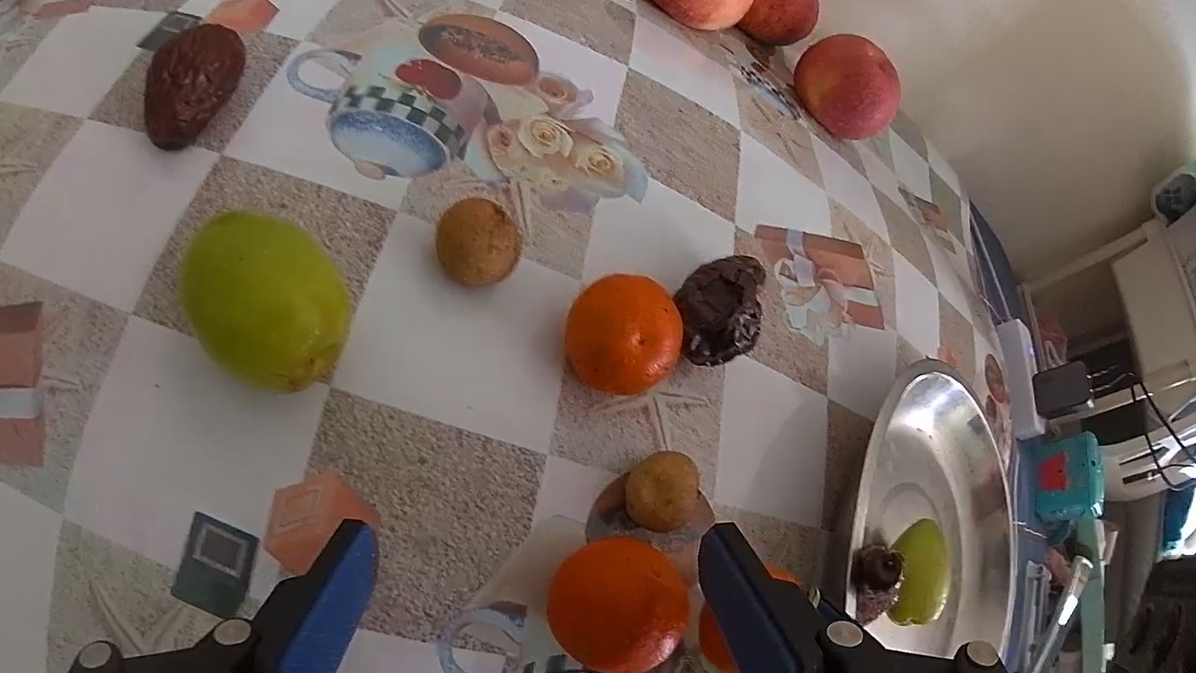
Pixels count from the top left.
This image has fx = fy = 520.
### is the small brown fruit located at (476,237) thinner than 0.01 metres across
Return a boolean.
False

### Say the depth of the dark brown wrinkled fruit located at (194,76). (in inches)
Roughly 4.5 inches from the viewpoint.

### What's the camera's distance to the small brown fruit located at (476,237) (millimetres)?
142 millimetres or so.

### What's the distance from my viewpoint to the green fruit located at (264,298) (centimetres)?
It's roughly 10.4 centimetres from the lens.

